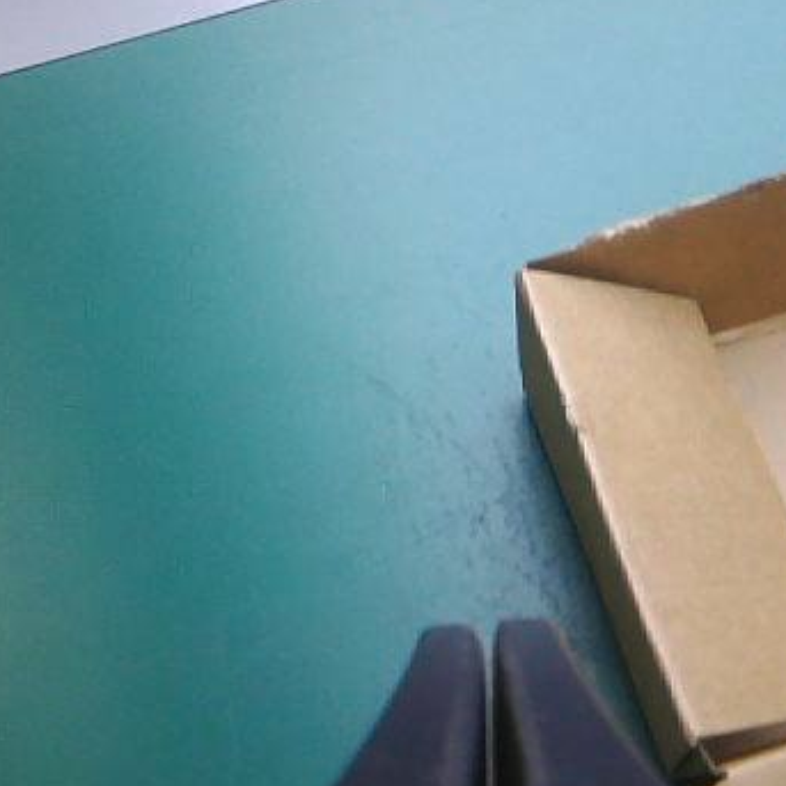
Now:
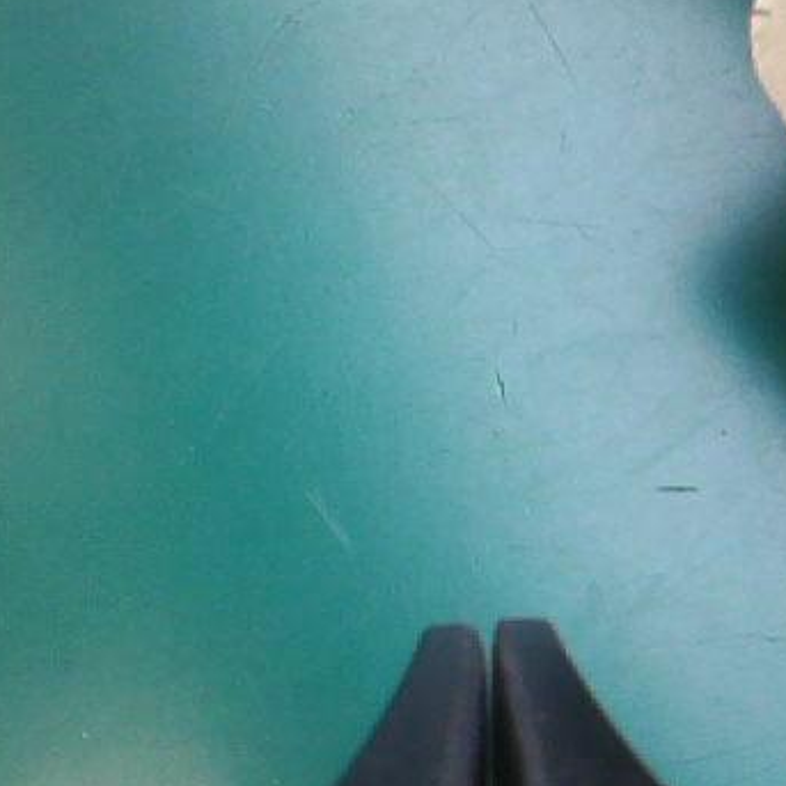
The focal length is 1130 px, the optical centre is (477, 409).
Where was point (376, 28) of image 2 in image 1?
out of view
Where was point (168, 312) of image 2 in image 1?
out of view
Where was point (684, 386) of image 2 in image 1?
out of view
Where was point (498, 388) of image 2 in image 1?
out of view
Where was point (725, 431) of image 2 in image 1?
out of view
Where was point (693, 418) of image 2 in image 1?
out of view
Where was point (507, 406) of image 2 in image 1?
out of view
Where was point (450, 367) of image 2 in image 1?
out of view
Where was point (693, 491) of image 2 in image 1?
out of view
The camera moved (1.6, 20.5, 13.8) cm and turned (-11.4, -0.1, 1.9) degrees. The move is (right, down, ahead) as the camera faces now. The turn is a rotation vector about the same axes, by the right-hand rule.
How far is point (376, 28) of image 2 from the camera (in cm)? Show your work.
Same point in image 1: out of view, so can't triangulate
Depth by eye ≈ 31.6 cm
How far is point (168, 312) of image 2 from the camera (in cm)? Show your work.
Same point in image 1: out of view, so can't triangulate
Depth by eye ≈ 30.0 cm
